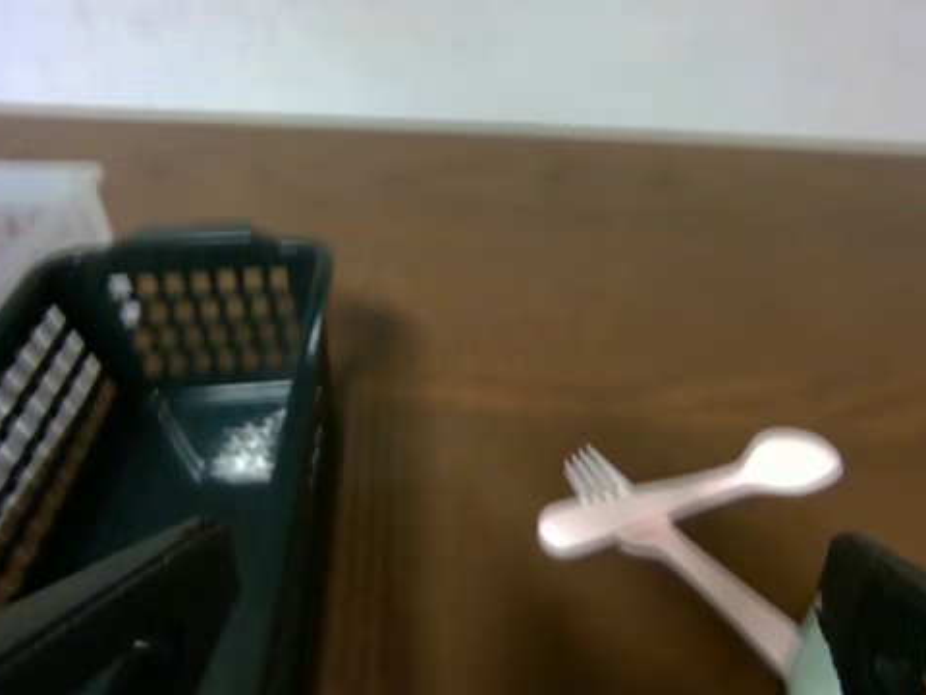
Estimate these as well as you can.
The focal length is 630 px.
How big is the gap between the gripper tips and the fork near (654, 541)?
19.8 cm
How far are the pincers' tips from the black basket near (124, 417)?
29.8 cm
